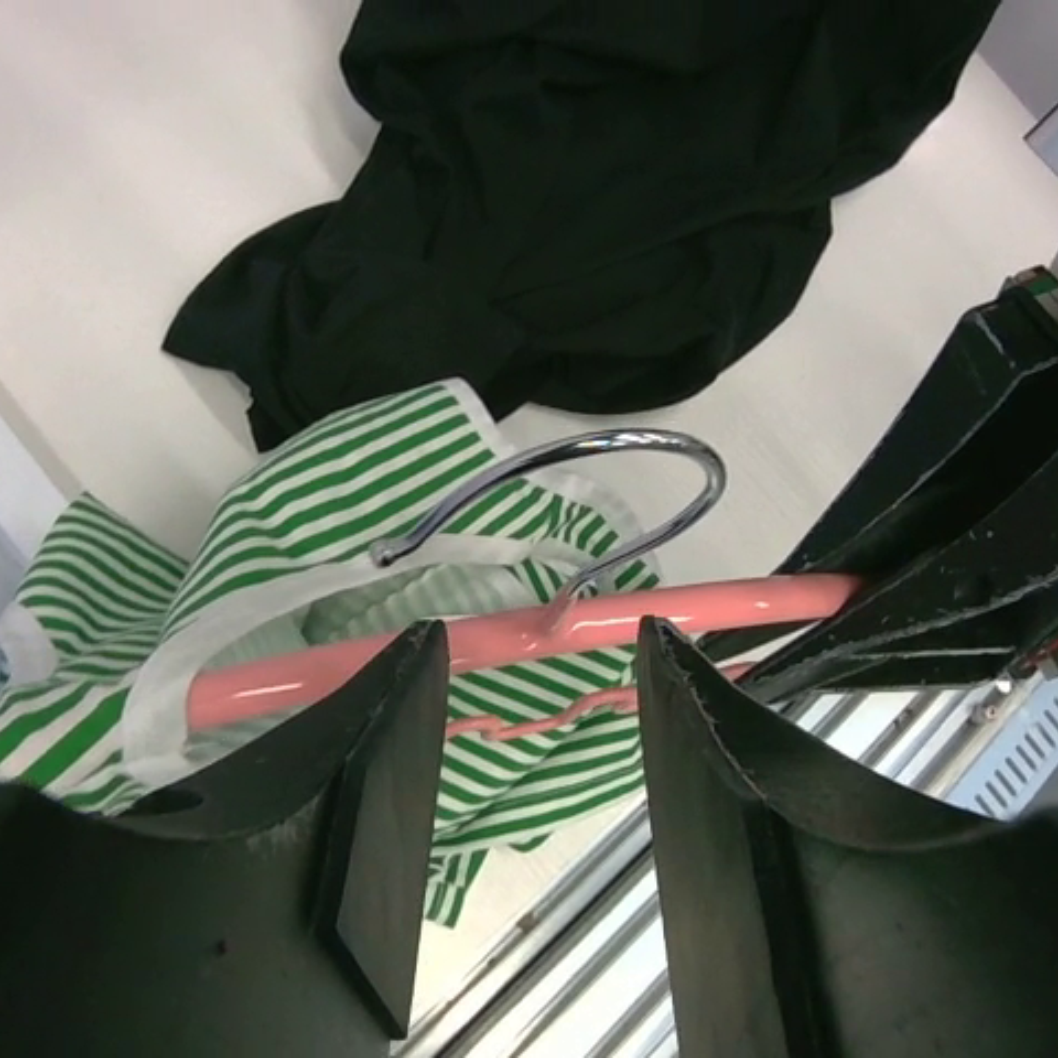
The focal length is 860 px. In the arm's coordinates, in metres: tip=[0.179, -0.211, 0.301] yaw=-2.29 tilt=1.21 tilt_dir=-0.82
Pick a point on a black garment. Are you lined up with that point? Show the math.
Black garment: pixel (583, 214)
Spot straight below the gripper: (495, 675)
Gap right in the picture ≈ 0.088 m
Gap up in the picture ≈ 0.299 m
Picture right, in the arm's axes = (cos(yaw), sin(yaw)) = (cos(-2.29), sin(-2.29)) = (-0.659, -0.752)
Picture up, in the arm's axes = (-sin(yaw), cos(yaw)) = (0.752, -0.659)
Move = gap right * picture right + gap up * picture up = 0.088 * (-0.659, -0.752) + 0.299 * (0.752, -0.659) = (0.167, -0.263) m
Goal = tip + move = (0.179, -0.211) + (0.167, -0.263) = (0.346, -0.474) m
Length of the move = sqrt(0.167^2 + (-0.263)^2) = 0.312 m
Lined up (within 0.02 m)? 0.312 >= 0.02, so no
